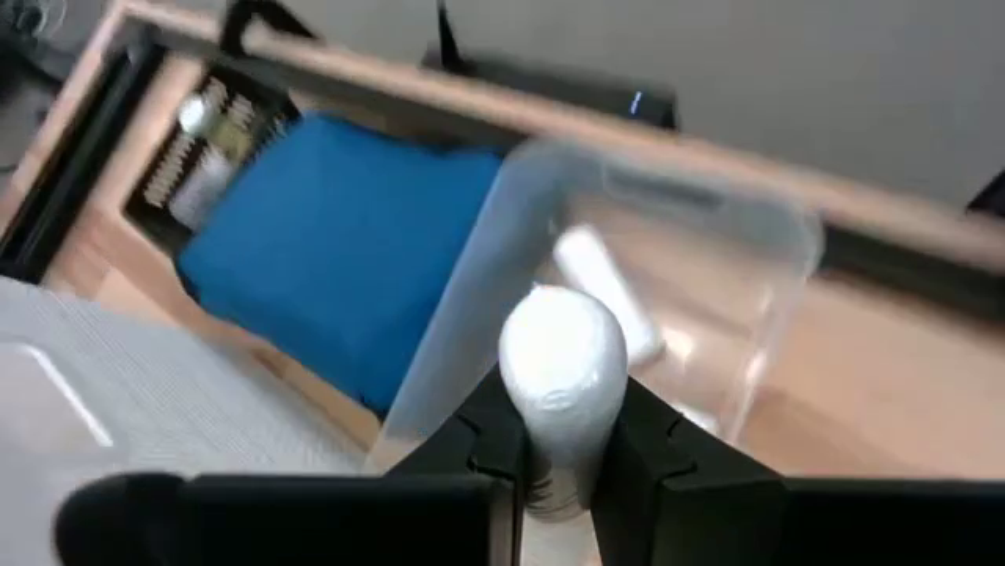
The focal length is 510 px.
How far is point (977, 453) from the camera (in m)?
0.216
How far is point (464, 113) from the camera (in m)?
0.363
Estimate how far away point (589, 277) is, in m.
0.279
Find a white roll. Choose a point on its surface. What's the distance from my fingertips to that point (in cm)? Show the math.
Where the fingertips would meet: at (551, 372), depth ≈ 10.9 cm
White roll: at (559, 370), depth ≈ 7.2 cm
Ahead = object depth - fingertip depth = 7.2 - 10.9 = -3.7 cm
Right of the fingertips ≈ -0.2 cm
Down from the fingertips ≈ -0.6 cm
Straight-line distance = sqrt(ahead^2 + right^2 + down^2) = sqrt((-3.7)^2 + (-0.2)^2 + (-0.6)^2) = 3.8 cm
